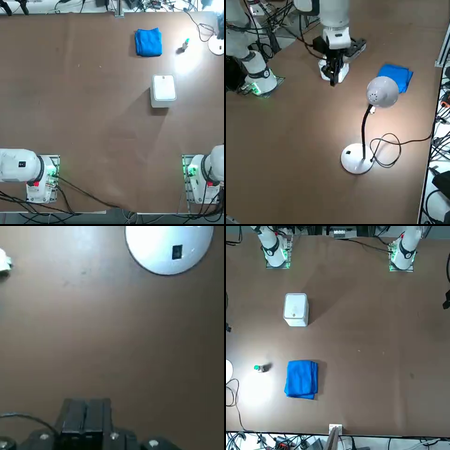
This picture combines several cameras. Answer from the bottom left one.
Query: Please compute the straight-line distance between the small dark switch at [177, 251] and pixel [54, 243]. Report lengths in m. A rough figure will do.
Result: 0.19 metres
Query: Quick one: depth of pixel [7, 354] (m)? A rough figure will do.
Result: 0.39 metres
Query: Report the depth value at the small dark switch at [177, 251]. Report lengths in m. A rough figure will do.
Result: 0.35 metres
Query: How far from the camera would you say pixel [161, 281] is (m)? A rough figure will do.
Result: 0.39 metres
